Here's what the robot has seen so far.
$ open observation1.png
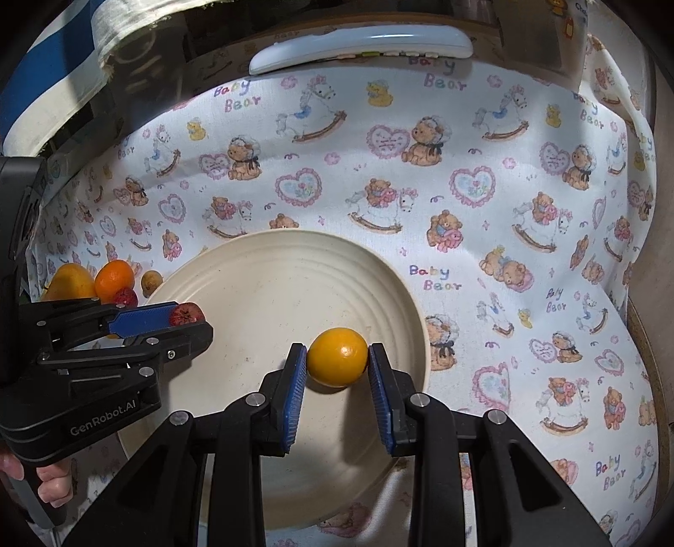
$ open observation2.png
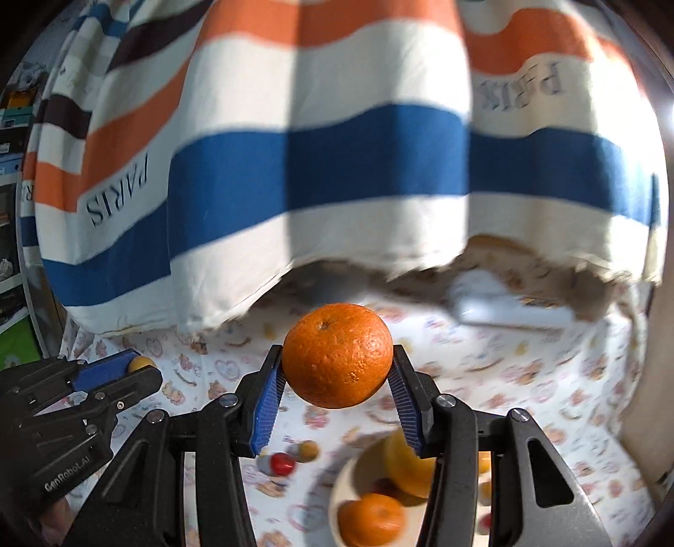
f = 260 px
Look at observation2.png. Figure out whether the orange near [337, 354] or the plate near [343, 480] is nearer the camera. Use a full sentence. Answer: Of the two, the plate near [343, 480] and the orange near [337, 354], the one nearest the camera is the orange.
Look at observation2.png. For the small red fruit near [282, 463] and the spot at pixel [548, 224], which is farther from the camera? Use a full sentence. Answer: Seen from the camera, of the small red fruit near [282, 463] and the spot at pixel [548, 224] the further one is the small red fruit near [282, 463].
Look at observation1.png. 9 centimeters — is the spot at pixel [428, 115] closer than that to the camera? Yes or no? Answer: no
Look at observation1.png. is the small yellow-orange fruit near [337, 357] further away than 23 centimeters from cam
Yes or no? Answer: no
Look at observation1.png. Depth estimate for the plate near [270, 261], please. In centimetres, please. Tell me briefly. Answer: The depth of the plate near [270, 261] is 19.0 centimeters.
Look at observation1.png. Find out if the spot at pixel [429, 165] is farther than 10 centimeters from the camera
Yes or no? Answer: yes
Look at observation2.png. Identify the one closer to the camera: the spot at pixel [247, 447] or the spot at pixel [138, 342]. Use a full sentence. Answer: Between the spot at pixel [138, 342] and the spot at pixel [247, 447], the nearer to the camera turns out to be the spot at pixel [247, 447].
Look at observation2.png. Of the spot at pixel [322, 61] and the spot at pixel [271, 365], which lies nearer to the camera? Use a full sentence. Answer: Of the two, the spot at pixel [322, 61] and the spot at pixel [271, 365], the one nearest the camera is the spot at pixel [271, 365].
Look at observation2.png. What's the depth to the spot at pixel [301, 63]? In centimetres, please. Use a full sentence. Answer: The camera sees the spot at pixel [301, 63] at a depth of 14.8 centimeters.
